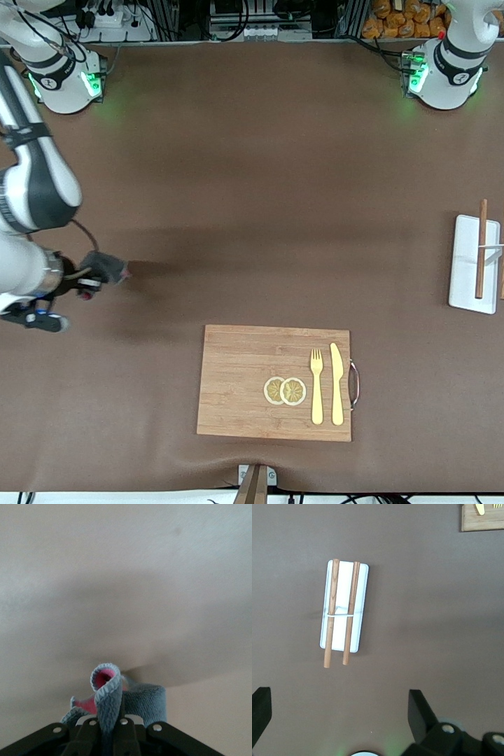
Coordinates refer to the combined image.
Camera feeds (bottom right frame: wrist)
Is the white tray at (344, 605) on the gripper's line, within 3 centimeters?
No
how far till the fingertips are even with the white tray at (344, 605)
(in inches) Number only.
16.1
